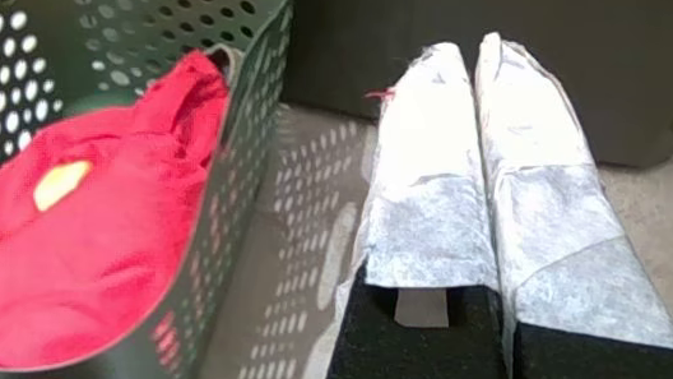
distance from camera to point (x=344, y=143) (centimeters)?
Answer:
85.0 cm
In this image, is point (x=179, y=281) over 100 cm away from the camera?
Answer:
no
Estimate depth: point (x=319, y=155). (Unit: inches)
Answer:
33.2 in
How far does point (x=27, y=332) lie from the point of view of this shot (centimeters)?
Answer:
58.1 cm
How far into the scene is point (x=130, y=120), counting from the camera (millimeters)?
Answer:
652 mm
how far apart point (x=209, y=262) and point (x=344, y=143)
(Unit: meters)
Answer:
0.305 m
